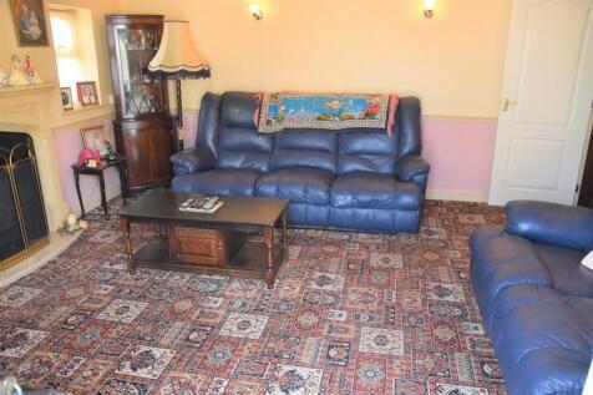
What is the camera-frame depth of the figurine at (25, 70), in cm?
310.2
